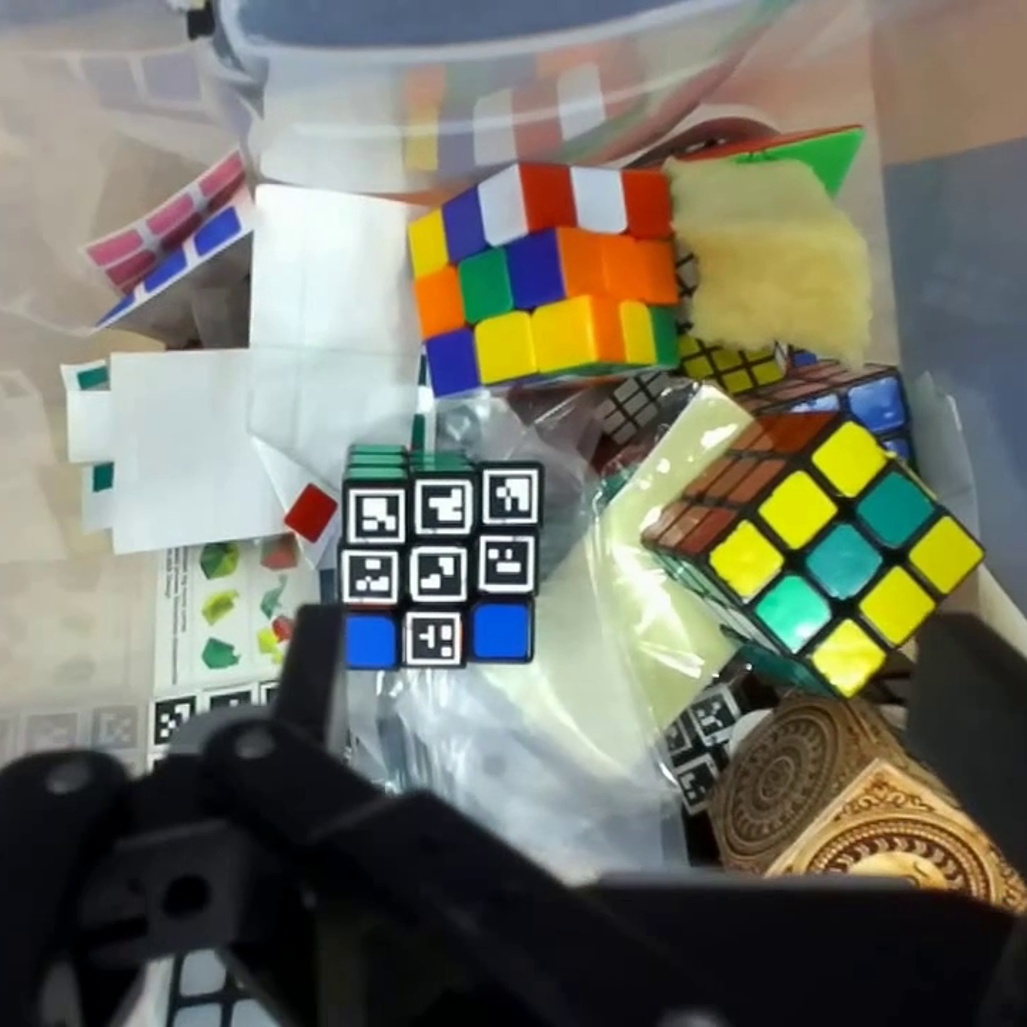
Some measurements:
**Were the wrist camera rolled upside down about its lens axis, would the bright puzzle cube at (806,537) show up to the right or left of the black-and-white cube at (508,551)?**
Left.

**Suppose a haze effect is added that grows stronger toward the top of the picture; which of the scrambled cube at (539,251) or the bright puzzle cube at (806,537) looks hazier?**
The scrambled cube.

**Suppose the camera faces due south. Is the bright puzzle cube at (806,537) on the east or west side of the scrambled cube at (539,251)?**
West.

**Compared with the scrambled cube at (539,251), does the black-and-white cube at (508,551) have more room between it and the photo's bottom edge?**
No.

